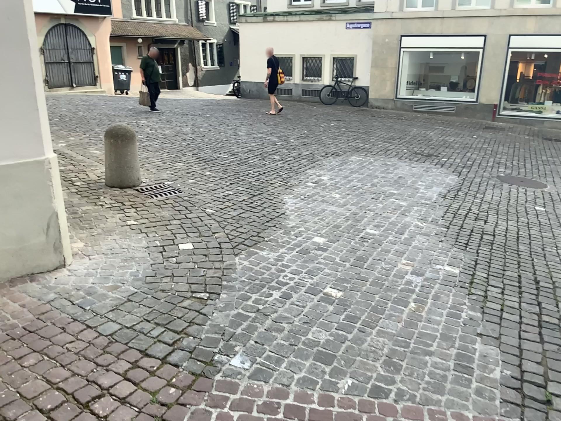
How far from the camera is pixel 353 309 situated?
2.94 meters

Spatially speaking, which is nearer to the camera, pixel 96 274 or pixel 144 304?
pixel 144 304

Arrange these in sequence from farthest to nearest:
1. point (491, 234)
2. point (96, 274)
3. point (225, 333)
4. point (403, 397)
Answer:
point (491, 234) → point (96, 274) → point (225, 333) → point (403, 397)

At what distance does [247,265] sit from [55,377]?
159 centimetres

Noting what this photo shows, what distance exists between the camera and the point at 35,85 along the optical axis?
279 cm

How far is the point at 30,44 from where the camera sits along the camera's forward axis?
2.74 meters

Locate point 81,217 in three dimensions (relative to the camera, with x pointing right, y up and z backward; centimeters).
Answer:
(-177, -6, -423)

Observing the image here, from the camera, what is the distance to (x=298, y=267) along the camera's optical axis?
11.4 feet

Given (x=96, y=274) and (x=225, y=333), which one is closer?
(x=225, y=333)

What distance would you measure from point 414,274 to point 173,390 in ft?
7.05

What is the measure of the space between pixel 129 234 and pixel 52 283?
96cm

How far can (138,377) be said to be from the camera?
7.11 feet

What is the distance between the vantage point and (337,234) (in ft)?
13.9

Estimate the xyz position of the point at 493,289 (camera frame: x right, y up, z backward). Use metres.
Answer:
(1.60, -0.58, -3.42)

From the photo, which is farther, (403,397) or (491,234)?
(491,234)

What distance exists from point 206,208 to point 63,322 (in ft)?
7.48

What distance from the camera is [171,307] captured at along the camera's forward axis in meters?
2.79

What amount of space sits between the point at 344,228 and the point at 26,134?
277 cm

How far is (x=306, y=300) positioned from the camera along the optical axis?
2994 millimetres

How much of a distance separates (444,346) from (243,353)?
113 centimetres

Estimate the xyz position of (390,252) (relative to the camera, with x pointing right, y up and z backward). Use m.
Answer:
(0.98, -0.35, -3.97)

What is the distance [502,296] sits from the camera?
131 inches

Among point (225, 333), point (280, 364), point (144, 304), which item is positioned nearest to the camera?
point (280, 364)
